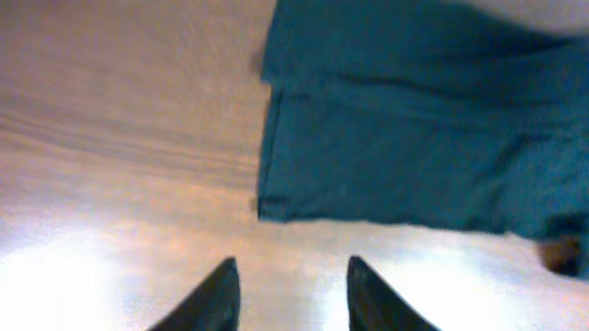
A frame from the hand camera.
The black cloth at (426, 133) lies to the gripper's right.
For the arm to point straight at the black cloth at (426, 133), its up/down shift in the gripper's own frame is 1.6 in down.
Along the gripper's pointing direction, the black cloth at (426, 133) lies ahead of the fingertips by 9.5 in.
